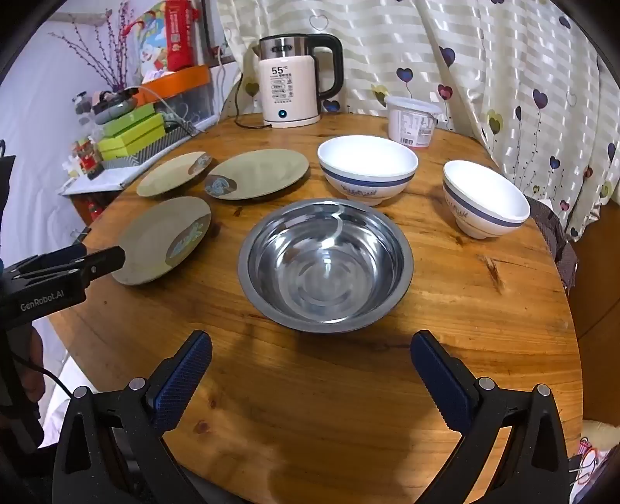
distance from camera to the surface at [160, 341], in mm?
171 mm
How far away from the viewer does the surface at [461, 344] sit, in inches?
6.0 in
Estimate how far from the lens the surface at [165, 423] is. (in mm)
55 mm
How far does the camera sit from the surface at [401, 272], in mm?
160 mm
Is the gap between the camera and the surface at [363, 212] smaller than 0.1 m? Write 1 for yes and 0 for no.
0
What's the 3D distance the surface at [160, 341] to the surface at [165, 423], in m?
0.143 m
